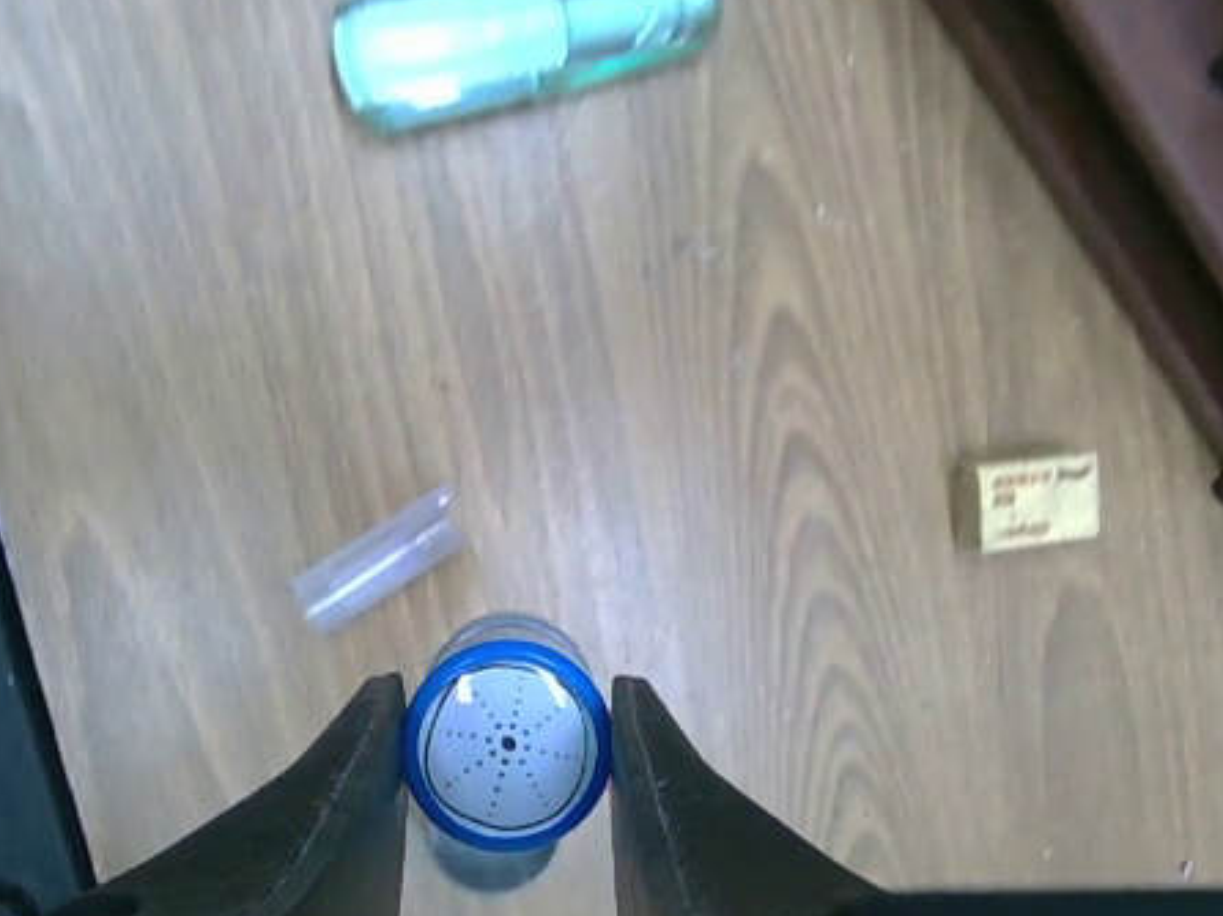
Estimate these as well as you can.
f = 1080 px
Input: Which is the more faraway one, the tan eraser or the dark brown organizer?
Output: The tan eraser
